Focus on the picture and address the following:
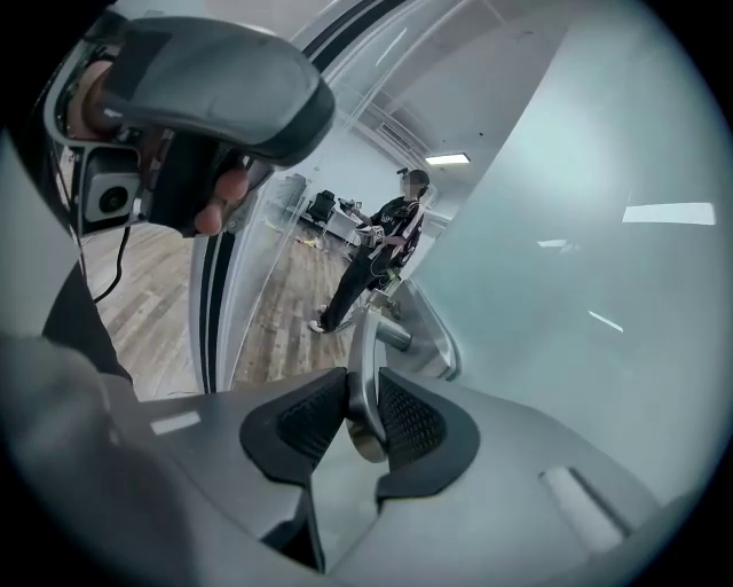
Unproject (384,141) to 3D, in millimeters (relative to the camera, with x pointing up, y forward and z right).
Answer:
(3294, 3220, 394)

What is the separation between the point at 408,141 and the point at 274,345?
14.603 ft

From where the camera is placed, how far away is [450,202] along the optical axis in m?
3.881

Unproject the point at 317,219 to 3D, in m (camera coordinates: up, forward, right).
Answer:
(1.549, 3.727, -1.121)

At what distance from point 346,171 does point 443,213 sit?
8.467 ft

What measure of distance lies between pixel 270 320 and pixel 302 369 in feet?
1.576

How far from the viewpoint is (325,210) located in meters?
3.652

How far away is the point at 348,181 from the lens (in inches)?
142.87

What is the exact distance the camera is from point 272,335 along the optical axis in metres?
1.165

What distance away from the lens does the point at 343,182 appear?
142.60 inches

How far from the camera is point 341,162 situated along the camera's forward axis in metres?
3.431

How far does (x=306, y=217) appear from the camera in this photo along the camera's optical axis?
12.640 feet

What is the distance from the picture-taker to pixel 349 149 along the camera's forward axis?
3.334 m

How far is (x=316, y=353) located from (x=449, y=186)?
4.947 m

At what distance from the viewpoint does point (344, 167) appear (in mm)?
3491

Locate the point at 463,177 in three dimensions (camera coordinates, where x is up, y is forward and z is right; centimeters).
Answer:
(262.3, 339.6, 229.8)
